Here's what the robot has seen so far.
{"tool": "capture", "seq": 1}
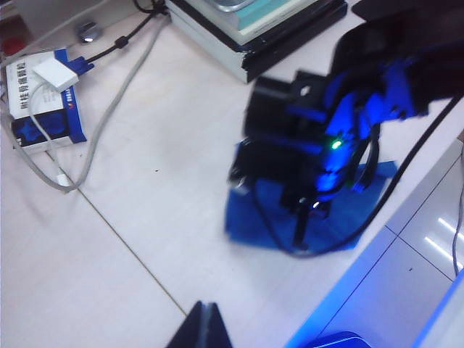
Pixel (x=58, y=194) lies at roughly 46.7 cm from the camera.
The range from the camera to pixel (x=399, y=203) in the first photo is 49.2 cm.
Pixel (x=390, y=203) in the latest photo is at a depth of 49.1 cm.
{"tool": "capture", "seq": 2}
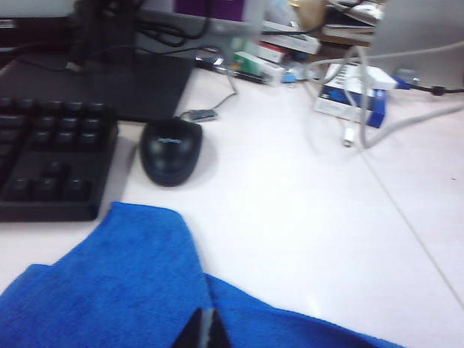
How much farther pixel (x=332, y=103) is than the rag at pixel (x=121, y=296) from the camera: 26.7 cm.
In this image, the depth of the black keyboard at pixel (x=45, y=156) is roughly 29.4 cm.
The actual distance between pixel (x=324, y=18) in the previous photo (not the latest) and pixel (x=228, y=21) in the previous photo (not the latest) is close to 21.3 cm.
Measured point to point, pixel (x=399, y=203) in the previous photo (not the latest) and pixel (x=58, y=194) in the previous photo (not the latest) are 49.4 cm apart.
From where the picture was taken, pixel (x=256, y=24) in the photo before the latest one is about 55.4 cm away.
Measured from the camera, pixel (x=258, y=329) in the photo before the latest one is 40.1 cm away.
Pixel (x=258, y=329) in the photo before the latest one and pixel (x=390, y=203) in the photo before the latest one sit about 26.3 cm from each other.
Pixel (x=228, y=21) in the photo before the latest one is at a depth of 54.3 cm.
